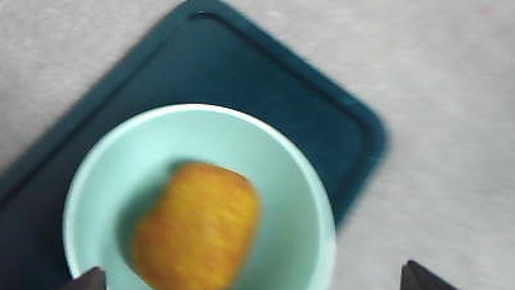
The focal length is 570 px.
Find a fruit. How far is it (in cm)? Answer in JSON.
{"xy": [198, 232], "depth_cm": 27.4}
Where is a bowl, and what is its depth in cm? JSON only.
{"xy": [304, 275], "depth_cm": 27.5}
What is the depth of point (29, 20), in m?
0.36
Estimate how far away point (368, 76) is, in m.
0.39
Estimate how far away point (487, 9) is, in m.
0.44
